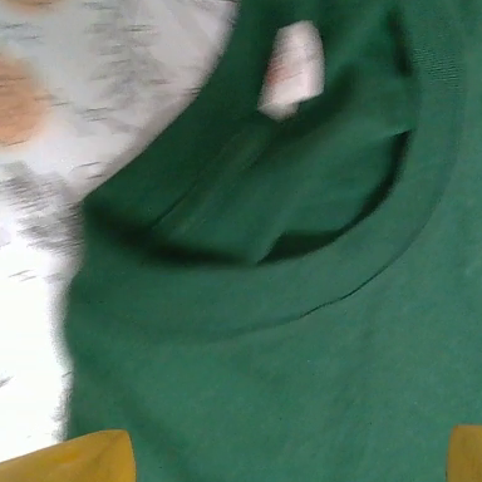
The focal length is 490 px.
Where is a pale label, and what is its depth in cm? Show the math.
Location: (293, 67)
Opposite edges: (285, 117), (309, 23)
Size in pixels = √((309 - 285)² + (117 - 23)²) = 97 px
Actual size ≈ 3.7 cm
Depth = focal length × actual size / size in pixels = 490 × 3.7 / 97 = 18.7 cm
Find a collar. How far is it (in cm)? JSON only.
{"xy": [378, 245], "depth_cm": 21.8}
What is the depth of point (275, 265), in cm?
19.8
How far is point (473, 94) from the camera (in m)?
0.222
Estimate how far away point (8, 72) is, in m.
0.148
